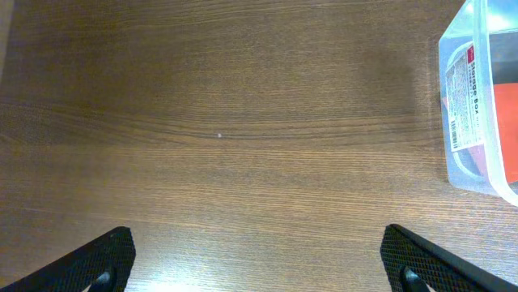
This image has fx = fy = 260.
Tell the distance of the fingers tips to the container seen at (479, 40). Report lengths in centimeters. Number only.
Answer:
22.0
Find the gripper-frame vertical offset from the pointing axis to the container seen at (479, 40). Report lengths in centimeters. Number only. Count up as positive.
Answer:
5.8
